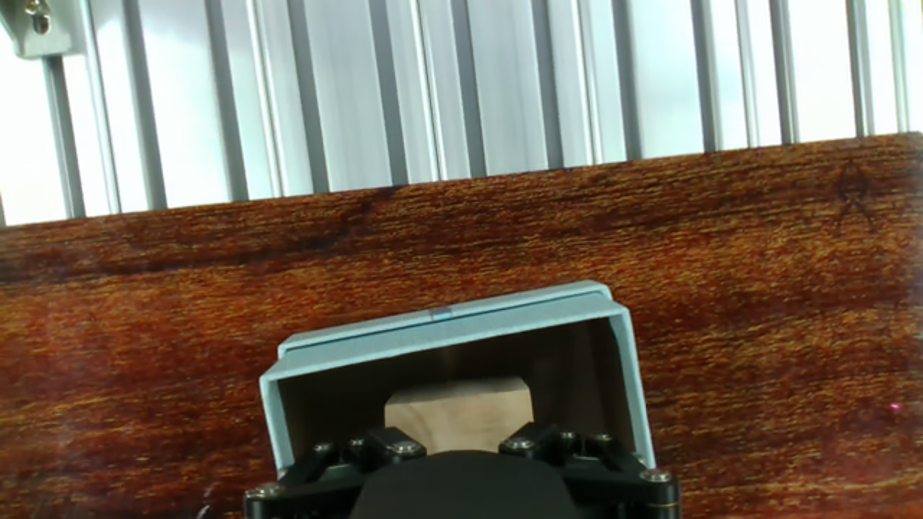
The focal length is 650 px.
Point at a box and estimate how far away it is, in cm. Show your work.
Position in the image: (411, 345)
Edges: (261, 378), (639, 373)
Apparent size = √((639 - 261)² + (378 - 373)²) = 378 px
True size ≈ 15.0 cm
Depth = focal length × true size / apparent size = 650 × 15.0 / 378 = 25.8 cm
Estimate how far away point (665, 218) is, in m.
0.337
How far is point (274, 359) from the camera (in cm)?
33.4
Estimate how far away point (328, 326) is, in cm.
33.4
